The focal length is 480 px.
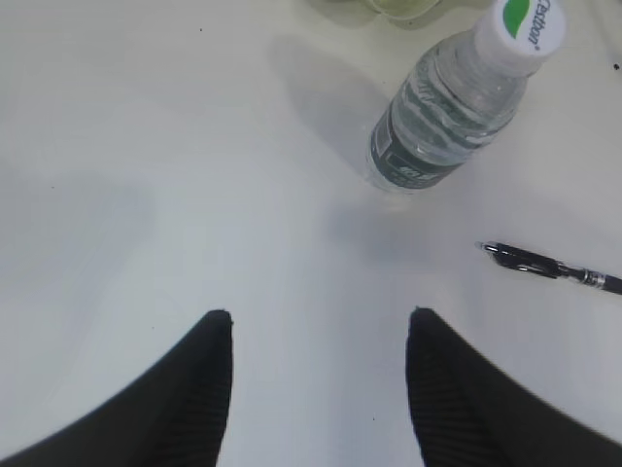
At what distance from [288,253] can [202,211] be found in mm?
66

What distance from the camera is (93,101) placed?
0.34 metres

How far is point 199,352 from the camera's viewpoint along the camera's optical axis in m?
0.10

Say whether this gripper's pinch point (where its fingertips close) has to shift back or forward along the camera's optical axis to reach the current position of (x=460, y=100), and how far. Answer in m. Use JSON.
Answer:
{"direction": "forward", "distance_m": 0.107}

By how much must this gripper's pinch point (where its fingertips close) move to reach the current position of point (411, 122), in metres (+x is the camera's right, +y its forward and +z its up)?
(0.051, 0.137, 0.083)

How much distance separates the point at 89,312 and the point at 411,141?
0.741 feet

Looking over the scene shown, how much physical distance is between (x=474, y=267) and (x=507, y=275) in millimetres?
25

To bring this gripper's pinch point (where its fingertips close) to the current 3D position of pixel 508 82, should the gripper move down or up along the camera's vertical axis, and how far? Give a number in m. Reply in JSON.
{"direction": "up", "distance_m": 0.090}

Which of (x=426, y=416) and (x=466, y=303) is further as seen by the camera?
(x=466, y=303)

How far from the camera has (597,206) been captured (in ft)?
1.22

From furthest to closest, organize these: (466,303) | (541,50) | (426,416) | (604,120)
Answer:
(604,120), (466,303), (541,50), (426,416)

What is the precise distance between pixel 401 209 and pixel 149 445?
299 mm

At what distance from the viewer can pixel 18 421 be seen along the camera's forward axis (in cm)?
28.9

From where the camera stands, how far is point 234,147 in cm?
34.3

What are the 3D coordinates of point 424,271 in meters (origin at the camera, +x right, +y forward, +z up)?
(0.080, 0.342, -0.038)

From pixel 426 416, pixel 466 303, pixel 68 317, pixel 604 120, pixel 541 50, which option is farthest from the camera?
pixel 604 120

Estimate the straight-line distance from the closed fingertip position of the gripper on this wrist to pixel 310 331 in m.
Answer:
0.21

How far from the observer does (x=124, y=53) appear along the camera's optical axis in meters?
0.35

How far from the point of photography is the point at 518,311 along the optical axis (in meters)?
0.34

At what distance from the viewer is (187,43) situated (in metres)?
0.35

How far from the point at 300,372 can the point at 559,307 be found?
19.3 cm

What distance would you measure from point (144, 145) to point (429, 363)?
0.28 m

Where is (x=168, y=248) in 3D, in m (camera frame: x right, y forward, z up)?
(-0.096, 0.322, -0.020)

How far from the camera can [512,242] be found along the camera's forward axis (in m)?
0.35

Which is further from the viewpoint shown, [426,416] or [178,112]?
[178,112]

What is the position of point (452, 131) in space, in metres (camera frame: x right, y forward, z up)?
(0.072, 0.244, 0.044)
